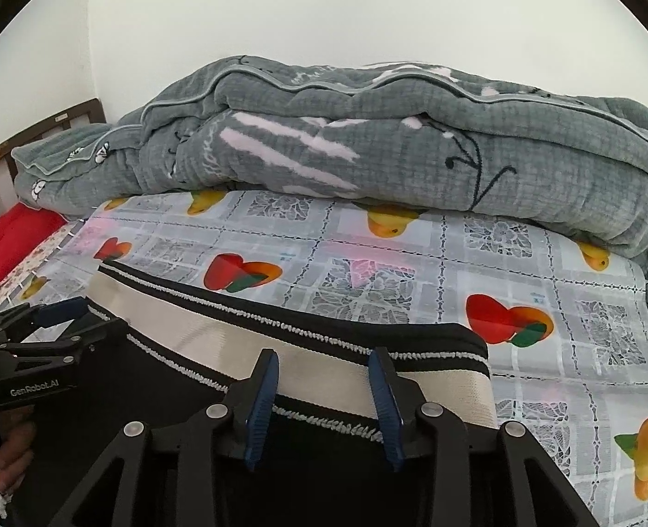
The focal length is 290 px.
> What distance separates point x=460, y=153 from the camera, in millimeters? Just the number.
226
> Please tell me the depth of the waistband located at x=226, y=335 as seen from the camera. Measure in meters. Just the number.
0.142
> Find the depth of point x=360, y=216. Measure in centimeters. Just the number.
29.6
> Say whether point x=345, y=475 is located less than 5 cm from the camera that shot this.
No
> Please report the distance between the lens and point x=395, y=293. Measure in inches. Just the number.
8.9
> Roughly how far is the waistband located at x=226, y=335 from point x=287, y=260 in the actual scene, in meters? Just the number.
0.135
